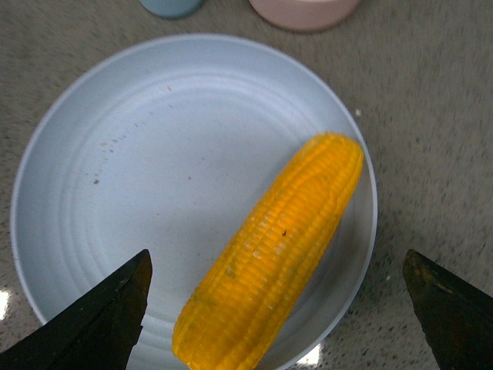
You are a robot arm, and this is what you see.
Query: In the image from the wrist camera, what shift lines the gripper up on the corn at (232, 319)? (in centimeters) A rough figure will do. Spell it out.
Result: Left two centimetres, then down six centimetres
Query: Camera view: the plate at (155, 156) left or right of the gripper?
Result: Left
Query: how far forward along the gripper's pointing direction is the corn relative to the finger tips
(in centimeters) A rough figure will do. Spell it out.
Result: Two centimetres
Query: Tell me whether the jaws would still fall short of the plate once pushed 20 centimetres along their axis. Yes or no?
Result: No
